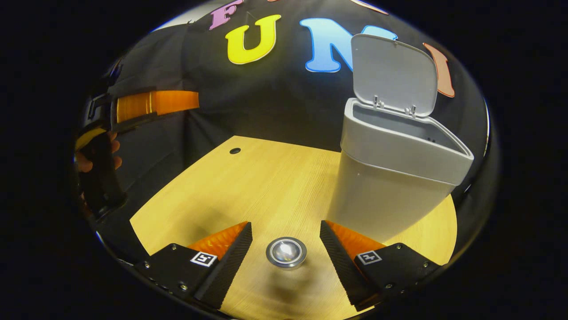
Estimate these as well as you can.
### The wooden desktop at (248,182) and the white garbage bin at (390,182): which one is nearer to the camera?
the white garbage bin

### Estimate depth: the spot at (286,234).
28.4 centimetres

### Estimate how far from the lens the spot at (305,226) is.
29.6 centimetres

### When you look at this picture and think about how far things are from the camera, which would you say is nearer, the spot at (370,76) or the spot at (217,218)?
the spot at (370,76)

### how far away is the spot at (252,216) from the camera in this shot
32.7 centimetres

### I need to know which is nearer the camera, the spot at (246,132) or the spot at (323,145).
the spot at (323,145)

### In three-dimensional space, how far apart are the white garbage bin at (390,182) and the wooden desktop at (248,182)?
38.5 centimetres

### Between the spot at (323,145) and the spot at (286,234), how far is it?
40.6 centimetres

